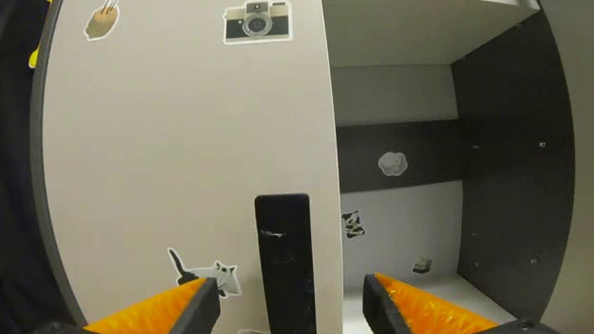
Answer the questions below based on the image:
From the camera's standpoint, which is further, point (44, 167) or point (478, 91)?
point (478, 91)

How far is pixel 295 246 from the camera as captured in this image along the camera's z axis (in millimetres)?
165

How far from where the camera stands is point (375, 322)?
0.120 meters

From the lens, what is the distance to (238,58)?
19.3cm

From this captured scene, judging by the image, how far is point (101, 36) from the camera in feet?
0.641

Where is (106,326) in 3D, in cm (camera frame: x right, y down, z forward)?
(-7.1, 7.2, 8.3)

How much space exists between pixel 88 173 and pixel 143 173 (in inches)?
2.25

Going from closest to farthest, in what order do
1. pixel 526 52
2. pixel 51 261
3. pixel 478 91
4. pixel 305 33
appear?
pixel 305 33 < pixel 51 261 < pixel 526 52 < pixel 478 91

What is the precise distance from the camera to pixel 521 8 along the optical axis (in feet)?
0.713

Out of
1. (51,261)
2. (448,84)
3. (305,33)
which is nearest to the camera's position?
(305,33)

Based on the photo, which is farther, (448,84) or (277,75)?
(448,84)

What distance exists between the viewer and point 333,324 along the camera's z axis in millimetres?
203

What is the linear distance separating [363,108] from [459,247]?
35.8 centimetres

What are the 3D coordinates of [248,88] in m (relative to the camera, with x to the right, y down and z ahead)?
(-0.033, -0.060, 0.194)

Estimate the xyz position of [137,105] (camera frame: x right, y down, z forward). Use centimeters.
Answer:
(-12.0, -5.0, 19.9)

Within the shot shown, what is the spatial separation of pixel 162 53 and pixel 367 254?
0.488 metres

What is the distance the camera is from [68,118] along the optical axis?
0.201 m

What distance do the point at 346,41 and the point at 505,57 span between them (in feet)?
0.725

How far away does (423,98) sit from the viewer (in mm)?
488

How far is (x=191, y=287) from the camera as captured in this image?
13.4 cm

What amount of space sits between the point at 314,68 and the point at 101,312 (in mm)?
315

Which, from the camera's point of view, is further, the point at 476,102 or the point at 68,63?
the point at 476,102

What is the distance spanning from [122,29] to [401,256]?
1.861 feet
